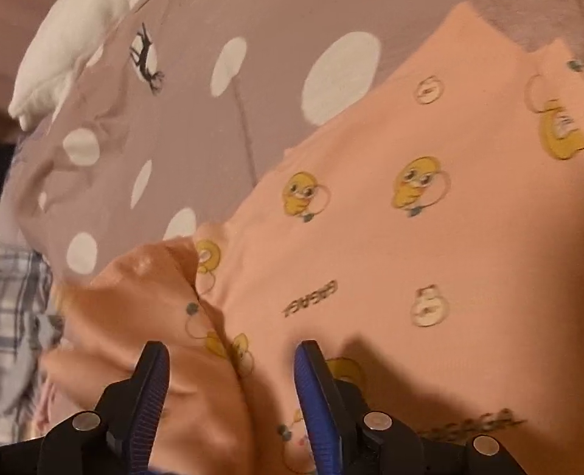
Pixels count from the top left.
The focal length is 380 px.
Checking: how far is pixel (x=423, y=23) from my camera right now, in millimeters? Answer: It's 176 mm away.
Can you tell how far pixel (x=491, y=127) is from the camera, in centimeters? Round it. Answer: Maybe 12 cm.
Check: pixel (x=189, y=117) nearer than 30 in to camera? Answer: yes
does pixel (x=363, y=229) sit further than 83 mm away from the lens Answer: yes
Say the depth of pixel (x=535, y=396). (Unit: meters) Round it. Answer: I'd estimate 0.08 m.
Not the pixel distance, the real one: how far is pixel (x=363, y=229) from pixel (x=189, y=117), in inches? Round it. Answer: About 12 in.
